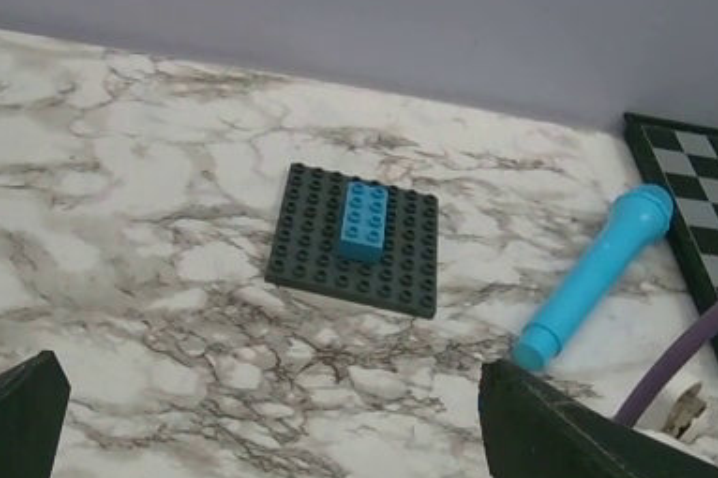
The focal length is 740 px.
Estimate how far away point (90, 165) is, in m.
0.58
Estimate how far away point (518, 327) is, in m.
0.56
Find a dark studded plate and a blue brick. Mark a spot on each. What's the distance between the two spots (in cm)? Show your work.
Dark studded plate: at (396, 283), depth ≈ 54.8 cm
Blue brick: at (362, 227), depth ≈ 54.8 cm
Offset across the image ≈ 4.9 cm
Depth offset = 54.8 - 54.8 = 0.0 cm
Straight-line distance = sqrt(offset across the image^2 + depth offset^2) = sqrt(4.9^2 + 0.0^2) = 4.9 cm
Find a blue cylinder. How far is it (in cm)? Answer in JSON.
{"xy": [642, 214], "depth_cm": 60.5}
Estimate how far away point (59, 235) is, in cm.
53.1
